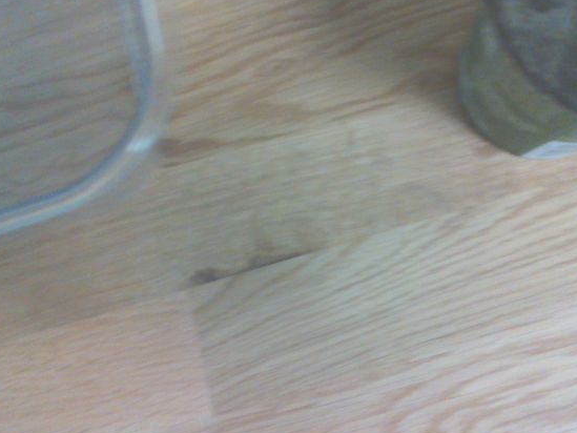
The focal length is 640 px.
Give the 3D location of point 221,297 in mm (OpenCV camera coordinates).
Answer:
(-28, 34, 267)

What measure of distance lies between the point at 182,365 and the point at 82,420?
4.8 cm

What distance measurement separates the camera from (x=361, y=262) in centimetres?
26.5

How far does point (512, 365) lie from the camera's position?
26.1 cm

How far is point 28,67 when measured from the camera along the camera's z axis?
279 millimetres

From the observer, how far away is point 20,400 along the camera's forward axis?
27.0cm

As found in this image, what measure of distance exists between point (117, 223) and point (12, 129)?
6.2 cm

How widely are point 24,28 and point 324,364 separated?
192 millimetres

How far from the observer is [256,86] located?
27.0 centimetres

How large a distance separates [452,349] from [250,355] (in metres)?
0.08

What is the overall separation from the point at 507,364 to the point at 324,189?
0.10 m

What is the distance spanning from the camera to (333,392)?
26.4 centimetres

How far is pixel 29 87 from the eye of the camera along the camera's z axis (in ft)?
0.91

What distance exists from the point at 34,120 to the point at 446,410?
0.21 metres

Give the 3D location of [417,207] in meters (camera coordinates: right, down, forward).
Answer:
(0.054, -0.004, 0.265)

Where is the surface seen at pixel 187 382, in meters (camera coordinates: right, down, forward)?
(-0.042, 0.069, 0.267)

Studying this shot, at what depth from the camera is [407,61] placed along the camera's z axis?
26.8cm

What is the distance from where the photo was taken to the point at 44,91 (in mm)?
278
